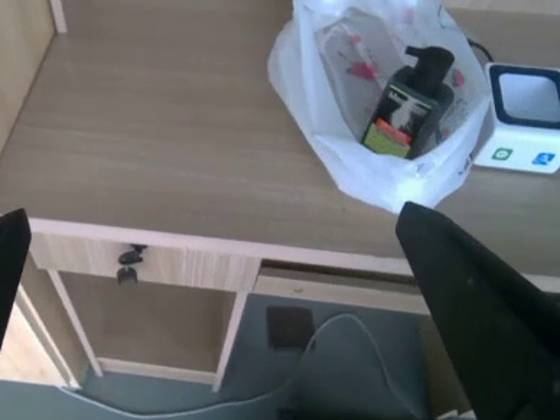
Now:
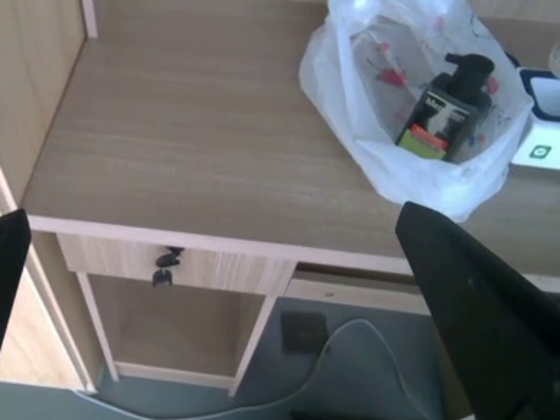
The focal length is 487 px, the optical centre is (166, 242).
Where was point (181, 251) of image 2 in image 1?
[144, 249]
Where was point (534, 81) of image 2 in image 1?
[503, 77]
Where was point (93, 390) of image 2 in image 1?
[77, 386]
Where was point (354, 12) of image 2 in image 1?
[323, 4]
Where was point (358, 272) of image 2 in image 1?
[326, 268]
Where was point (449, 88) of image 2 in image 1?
[410, 82]
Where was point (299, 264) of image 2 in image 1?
[264, 261]
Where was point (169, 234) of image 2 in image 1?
[132, 232]
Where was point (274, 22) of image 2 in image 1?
[247, 15]
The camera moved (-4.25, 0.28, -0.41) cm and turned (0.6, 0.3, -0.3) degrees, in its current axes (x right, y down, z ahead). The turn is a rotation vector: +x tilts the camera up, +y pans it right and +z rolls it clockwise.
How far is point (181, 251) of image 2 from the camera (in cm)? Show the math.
In image 1: (144, 249)
Lens distortion: small
Corrected for the turn = (144, 249) rotated by (-0.6, -0.3, 0.3) degrees = (141, 254)
Parallax in x = 141 - 181 = -40 px
Pixels from centre = 141 - 166 = -25 px
Depth = (focal length * move right - pixels from centre * move ahead) / parallax = (487 * (-4.25) - (-25) * (-0.41)) / (-40) = (-2069.75 - 10.25) / (-40) = -2080 / (-40) = 52.0 cm
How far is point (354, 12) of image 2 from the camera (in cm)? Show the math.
In image 1: (323, 4)
Lens distortion: small
Corrected for the turn = (323, 4) rotated by (-0.6, -0.3, 0.3) degrees = (321, 11)
Parallax in x = 321 - 354 = -33 px
Pixels from centre = 321 - 166 = 155 px
Depth = (focal length * move right - pixels from centre * move ahead) / parallax = (487 * (-4.25) - 155 * (-0.41)) / (-33) = (-2069.75 - (-63.55)) / (-33) = -2006.2 / (-33) = 60.8 cm
